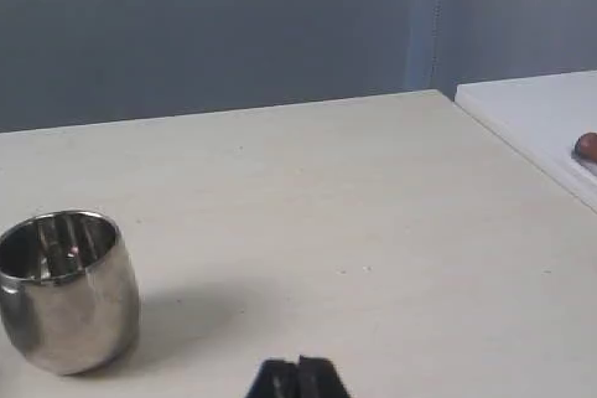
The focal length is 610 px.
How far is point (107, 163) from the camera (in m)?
0.567
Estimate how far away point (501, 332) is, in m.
0.385
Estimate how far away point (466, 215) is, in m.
0.496
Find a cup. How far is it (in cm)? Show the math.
Location: (68, 321)
Edge pixels: (47, 215), (86, 370)
Span in pixels = √((86 - 47)² + (370 - 215)²) = 160 px
Actual span ≈ 9.1 cm
Distance from the camera = focal length · actual span / span in pixels = 610 · 9.1 / 160 = 34.7 cm
